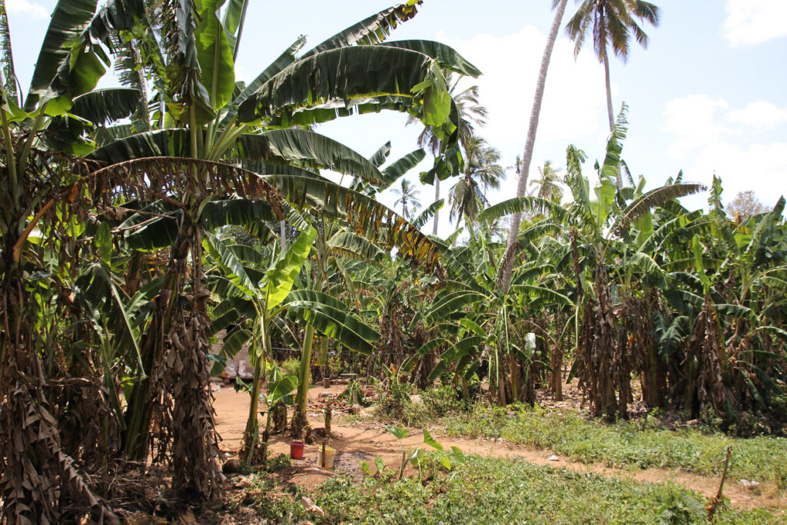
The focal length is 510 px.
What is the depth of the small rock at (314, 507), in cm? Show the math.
Endpoints: (302, 496), (324, 516)
True size ≈ 33.2 cm
Size in the image = √((324 − 302)² + (516 − 496)²) = 30 px
Distance = focal length × true size ÷ size in the image = 510 × 33.2 ÷ 30 = 564.4 cm
